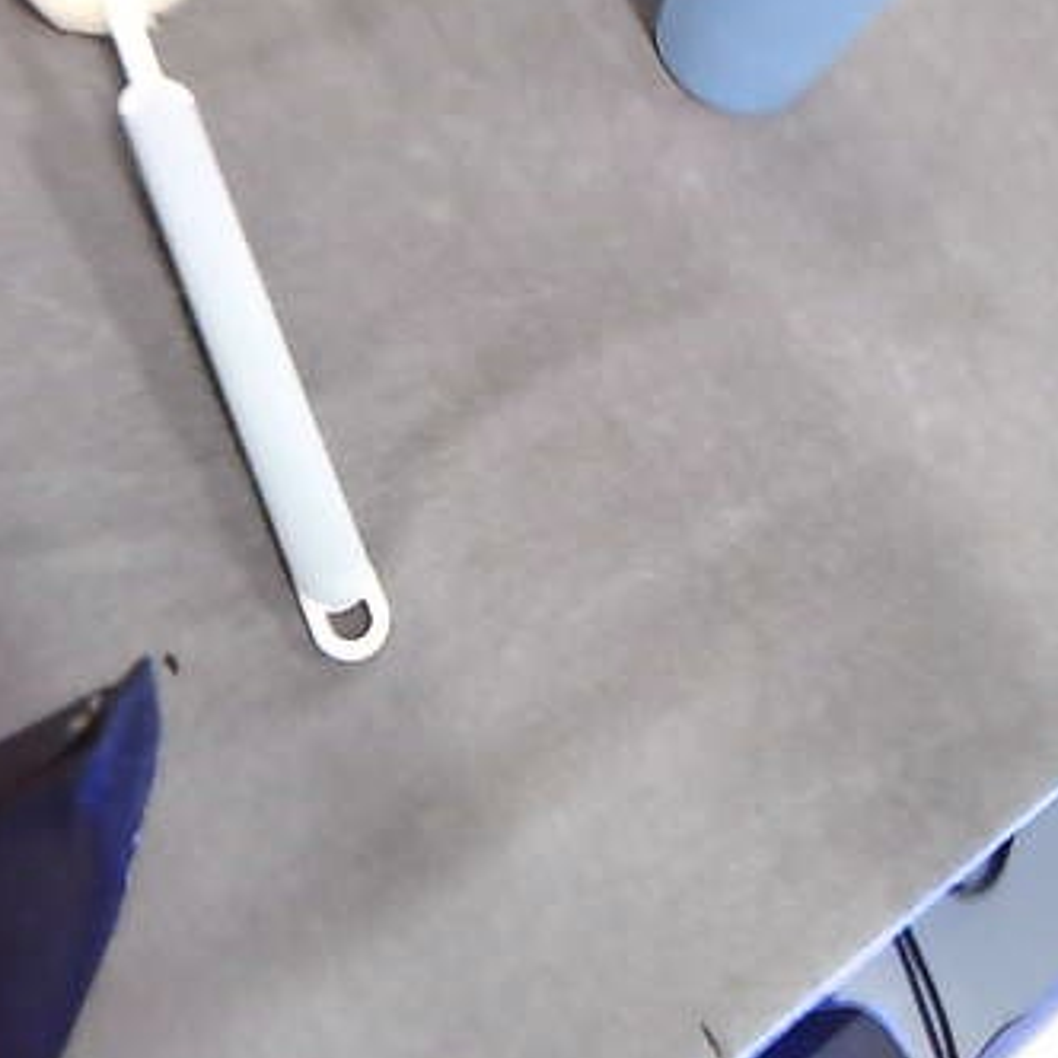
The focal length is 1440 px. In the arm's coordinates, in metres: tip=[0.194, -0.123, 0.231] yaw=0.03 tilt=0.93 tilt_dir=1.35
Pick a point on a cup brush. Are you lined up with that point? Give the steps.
Cup brush: at (211, 282)
Going straight down, the gripper lands at: (332, 1048)
Error right in the image ~ -0.053 m
Error up in the image ~ 0.179 m
Image right, in the arm's axes = (cos(yaw), sin(yaw)) = (cos(0.03), sin(0.03)) = (1.000, 0.030)
Image up, in the arm's axes = (-sin(yaw), cos(yaw)) = (-0.030, 1.000)
Move = error right * image right + error up * image up = -0.053 * (1.000, 0.030) + 0.179 * (-0.030, 1.000) = (-0.058, 0.177) m
Target = tip + move = (0.194, -0.123) + (-0.058, 0.177) = (0.136, 0.054) m
Length of the move = sqrt((-0.058)**2 + 0.177**2) = 0.186 m
Lined up (within 0.02 m)? 0.186 >= 0.02, so no
